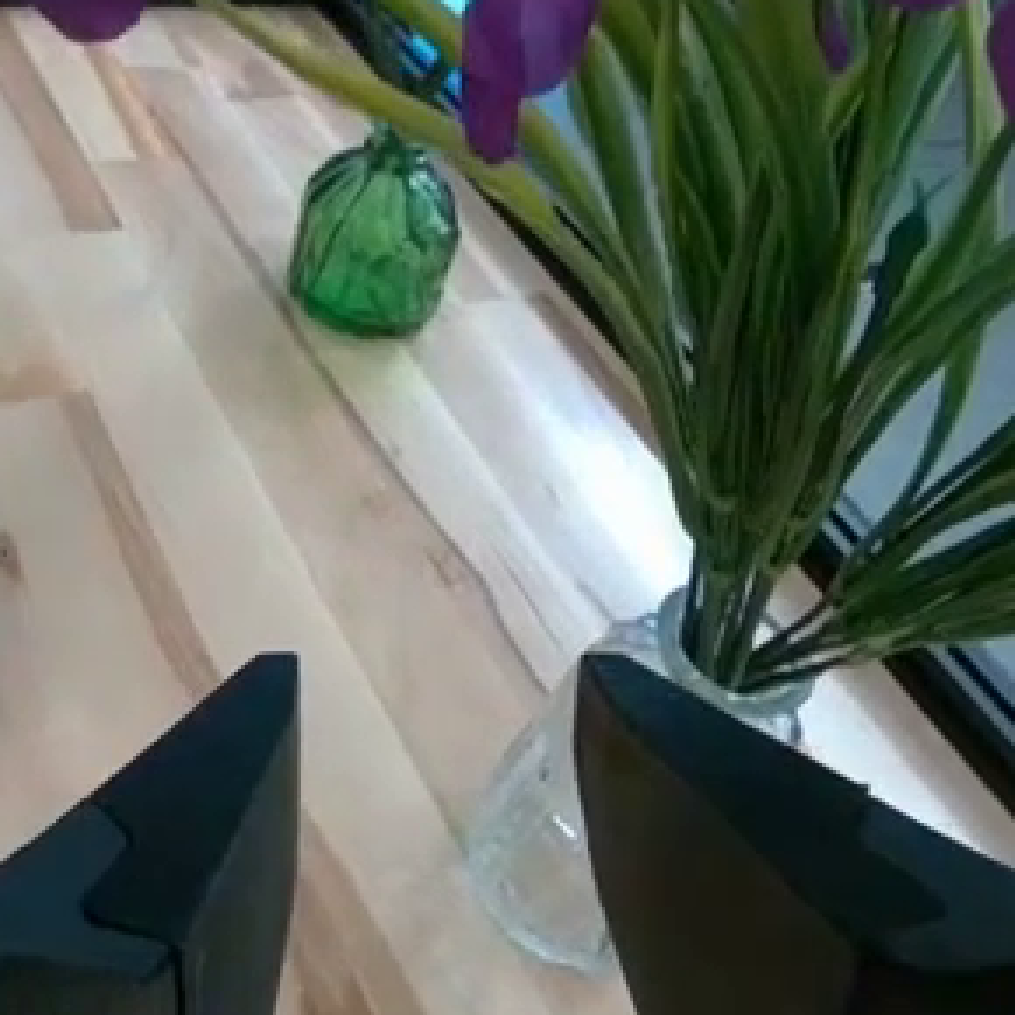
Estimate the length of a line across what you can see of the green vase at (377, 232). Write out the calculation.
Real size ≈ 6.2 cm
Edge pixels: (302, 217), (453, 248)
Size in pixels = √((453 − 302)² + (248 − 217)²) = 154 px
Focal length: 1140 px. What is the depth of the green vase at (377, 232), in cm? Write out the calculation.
Depth = focal length × real size / size in pixels = 1140 × 6.2 / 154 = 45.9 cm
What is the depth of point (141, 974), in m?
0.052
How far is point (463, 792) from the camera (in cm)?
33.7
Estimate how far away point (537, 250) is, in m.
0.548
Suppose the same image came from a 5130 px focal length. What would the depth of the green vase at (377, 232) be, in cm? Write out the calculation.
Depth = focal length × real size / size in pixels = 5130 × 6.2 / 154 = 206.5 cm
